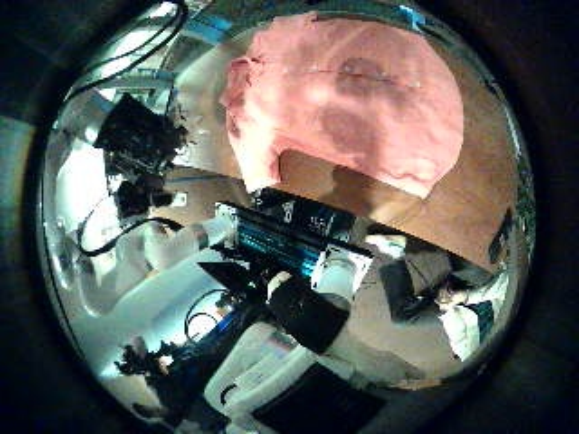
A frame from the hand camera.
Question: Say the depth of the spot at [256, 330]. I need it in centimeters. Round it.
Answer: Roughly 18 cm from the viewpoint.

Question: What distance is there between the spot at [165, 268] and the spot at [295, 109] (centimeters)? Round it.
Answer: Roughly 54 cm.

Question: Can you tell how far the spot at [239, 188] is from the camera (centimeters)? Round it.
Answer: Around 141 cm.

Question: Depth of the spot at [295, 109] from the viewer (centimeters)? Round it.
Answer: Maybe 26 cm.

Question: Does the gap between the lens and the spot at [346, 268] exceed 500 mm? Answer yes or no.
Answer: No

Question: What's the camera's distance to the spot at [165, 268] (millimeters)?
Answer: The camera is 297 mm from the spot at [165, 268].

